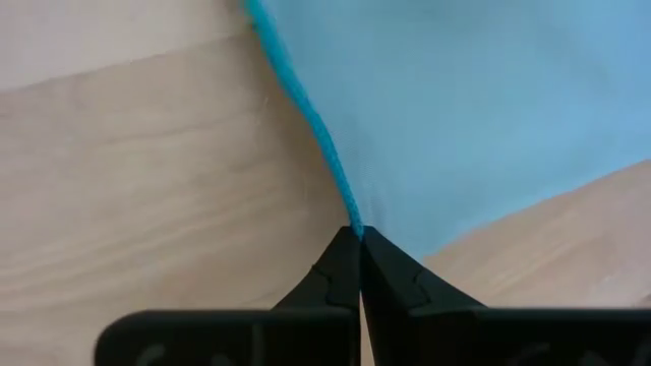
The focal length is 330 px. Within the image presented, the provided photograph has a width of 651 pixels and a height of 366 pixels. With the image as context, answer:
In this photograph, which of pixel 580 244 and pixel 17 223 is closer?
pixel 17 223

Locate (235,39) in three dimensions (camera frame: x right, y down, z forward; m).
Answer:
(-0.035, -0.055, 0.123)

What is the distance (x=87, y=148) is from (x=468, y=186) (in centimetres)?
15.2

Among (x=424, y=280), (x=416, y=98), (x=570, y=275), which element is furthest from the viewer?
(x=570, y=275)

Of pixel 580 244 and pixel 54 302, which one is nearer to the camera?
pixel 54 302

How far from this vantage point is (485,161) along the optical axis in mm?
152

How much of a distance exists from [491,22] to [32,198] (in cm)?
19.3

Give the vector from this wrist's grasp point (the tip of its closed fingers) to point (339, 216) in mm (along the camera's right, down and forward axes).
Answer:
(-5, -7, 28)

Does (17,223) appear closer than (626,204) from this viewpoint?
Yes

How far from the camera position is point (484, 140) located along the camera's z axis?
0.494 feet

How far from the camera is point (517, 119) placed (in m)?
0.155

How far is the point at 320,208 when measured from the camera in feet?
0.445

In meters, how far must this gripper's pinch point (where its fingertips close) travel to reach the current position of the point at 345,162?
0.037

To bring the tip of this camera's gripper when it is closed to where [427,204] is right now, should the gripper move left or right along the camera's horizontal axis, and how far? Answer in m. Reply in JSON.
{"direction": "right", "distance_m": 0.034}

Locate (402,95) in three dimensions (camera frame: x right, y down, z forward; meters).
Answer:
(0.031, -0.038, 0.137)

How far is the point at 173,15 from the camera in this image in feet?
0.382

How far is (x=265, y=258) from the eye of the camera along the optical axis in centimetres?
13.0

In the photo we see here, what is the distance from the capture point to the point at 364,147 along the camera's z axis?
135 mm

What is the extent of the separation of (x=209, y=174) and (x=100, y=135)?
0.124 feet

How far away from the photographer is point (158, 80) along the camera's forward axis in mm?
116

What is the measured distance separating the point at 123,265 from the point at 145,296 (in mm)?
14

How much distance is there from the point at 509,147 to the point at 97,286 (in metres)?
0.179

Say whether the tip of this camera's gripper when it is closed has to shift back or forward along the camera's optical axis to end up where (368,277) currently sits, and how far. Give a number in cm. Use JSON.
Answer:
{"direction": "back", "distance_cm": 2.4}

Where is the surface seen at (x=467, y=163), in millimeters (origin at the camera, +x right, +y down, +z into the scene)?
(63, -10, 149)

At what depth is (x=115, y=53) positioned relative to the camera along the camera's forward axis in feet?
0.367

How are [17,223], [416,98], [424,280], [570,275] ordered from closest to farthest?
[424,280] < [17,223] < [416,98] < [570,275]

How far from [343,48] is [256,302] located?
106 mm
